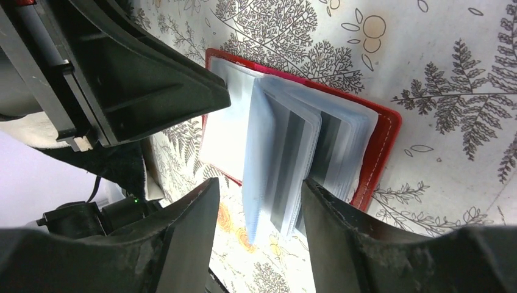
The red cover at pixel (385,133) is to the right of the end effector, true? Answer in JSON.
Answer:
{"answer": true}
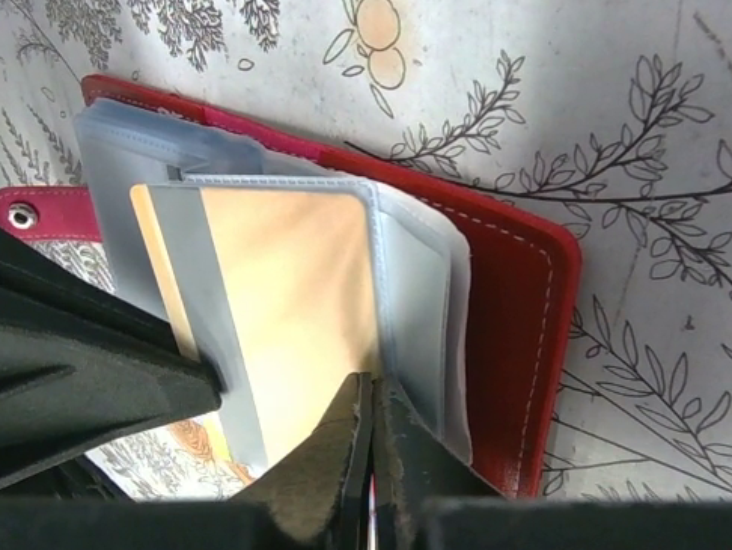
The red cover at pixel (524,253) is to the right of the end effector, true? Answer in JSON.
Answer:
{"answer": true}
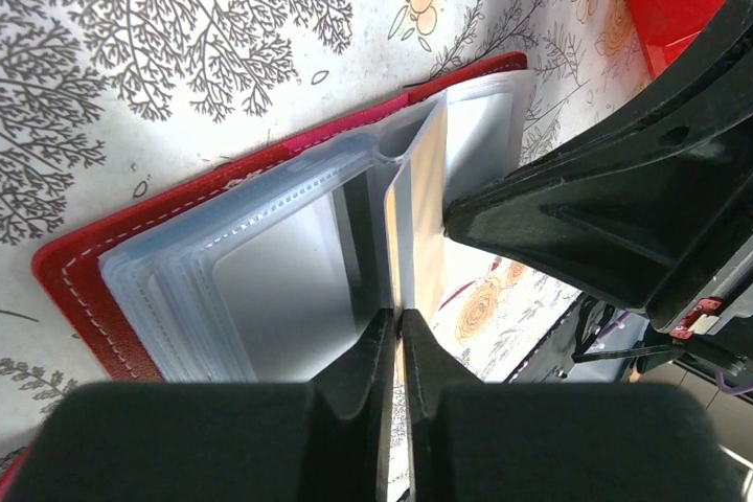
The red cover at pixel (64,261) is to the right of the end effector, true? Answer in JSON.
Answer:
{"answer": false}
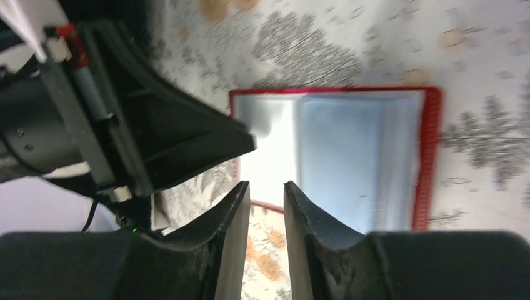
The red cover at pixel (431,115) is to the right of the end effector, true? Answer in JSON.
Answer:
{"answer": true}
